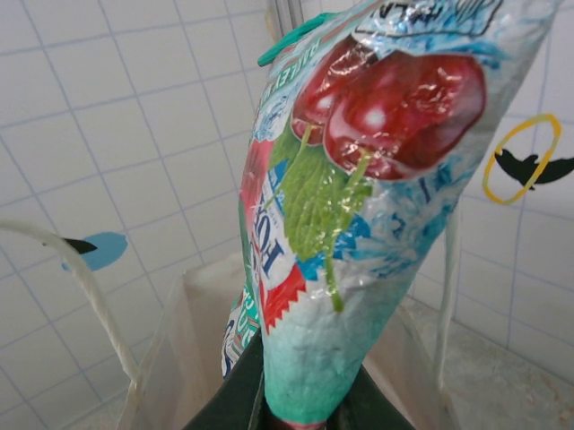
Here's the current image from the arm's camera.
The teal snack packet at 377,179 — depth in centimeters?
5.4 cm
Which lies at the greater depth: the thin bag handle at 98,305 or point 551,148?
the thin bag handle at 98,305
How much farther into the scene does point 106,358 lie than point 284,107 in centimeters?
45.0 cm
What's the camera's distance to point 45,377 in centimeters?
48.5 cm
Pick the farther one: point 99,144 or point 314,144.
point 99,144
